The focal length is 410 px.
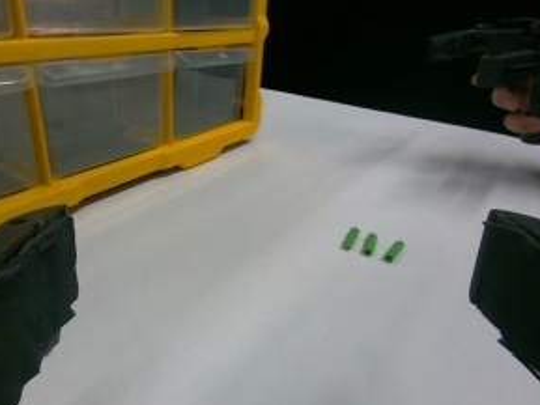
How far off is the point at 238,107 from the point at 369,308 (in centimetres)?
28.6

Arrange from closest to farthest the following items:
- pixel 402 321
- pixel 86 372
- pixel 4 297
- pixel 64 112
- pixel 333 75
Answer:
1. pixel 4 297
2. pixel 86 372
3. pixel 402 321
4. pixel 64 112
5. pixel 333 75

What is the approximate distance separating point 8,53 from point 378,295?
25.7cm

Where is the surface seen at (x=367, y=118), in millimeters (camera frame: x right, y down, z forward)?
(141, -124, 611)

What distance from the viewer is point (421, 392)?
0.185m

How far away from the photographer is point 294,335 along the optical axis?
0.208 m

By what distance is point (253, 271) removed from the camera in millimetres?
253

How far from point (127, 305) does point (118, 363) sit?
0.039 m

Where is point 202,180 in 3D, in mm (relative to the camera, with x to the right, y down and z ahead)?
(-62, -21, 366)

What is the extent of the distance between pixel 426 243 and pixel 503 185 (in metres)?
0.170

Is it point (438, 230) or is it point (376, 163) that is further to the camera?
point (376, 163)

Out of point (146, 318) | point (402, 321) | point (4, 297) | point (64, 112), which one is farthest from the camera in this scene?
point (64, 112)

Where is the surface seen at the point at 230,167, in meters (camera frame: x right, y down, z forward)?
(-0.039, -0.035, 0.400)

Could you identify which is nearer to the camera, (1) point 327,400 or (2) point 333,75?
(1) point 327,400

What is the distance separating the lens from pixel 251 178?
1.247 ft

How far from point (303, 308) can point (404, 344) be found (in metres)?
0.054

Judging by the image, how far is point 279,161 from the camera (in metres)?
0.426

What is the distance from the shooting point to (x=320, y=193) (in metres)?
0.366

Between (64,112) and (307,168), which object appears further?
(307,168)

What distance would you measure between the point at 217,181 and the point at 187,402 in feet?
0.742

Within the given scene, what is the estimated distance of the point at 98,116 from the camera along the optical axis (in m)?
0.295

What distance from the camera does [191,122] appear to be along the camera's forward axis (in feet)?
1.273

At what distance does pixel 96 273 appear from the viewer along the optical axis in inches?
9.13
